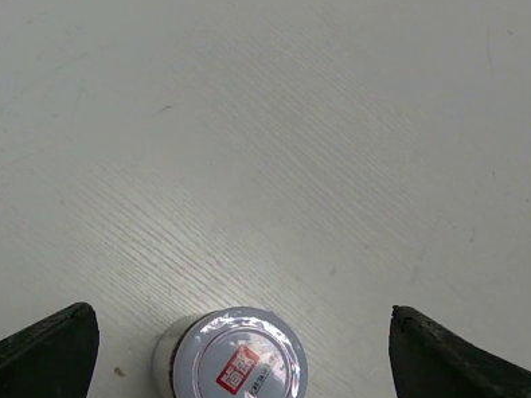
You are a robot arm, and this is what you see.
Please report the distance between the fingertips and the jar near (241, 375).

Roughly 9.2 centimetres

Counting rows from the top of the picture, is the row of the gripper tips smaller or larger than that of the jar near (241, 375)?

Smaller

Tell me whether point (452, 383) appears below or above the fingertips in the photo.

Below

